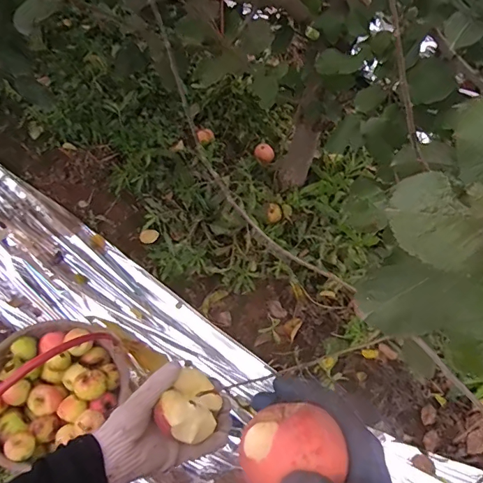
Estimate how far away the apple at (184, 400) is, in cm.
49.0
